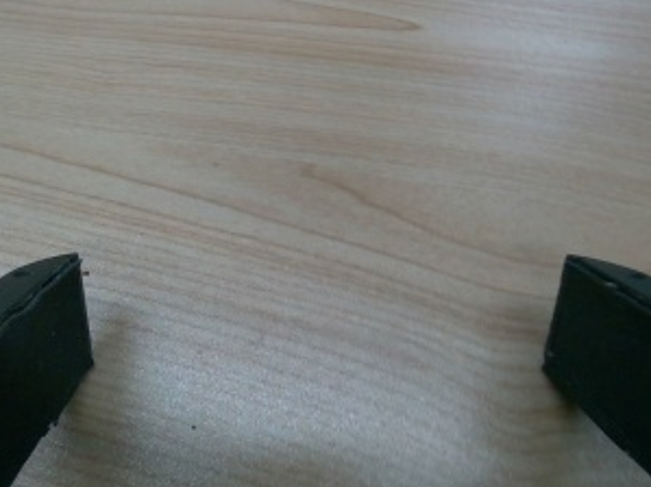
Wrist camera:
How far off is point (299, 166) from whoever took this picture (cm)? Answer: 11.7 cm
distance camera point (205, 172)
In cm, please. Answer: 11.3 cm
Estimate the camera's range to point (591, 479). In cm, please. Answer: 9.2 cm
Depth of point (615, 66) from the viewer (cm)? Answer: 14.2 cm
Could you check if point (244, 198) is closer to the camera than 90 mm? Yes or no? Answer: no
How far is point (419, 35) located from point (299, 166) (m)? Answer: 0.059 m
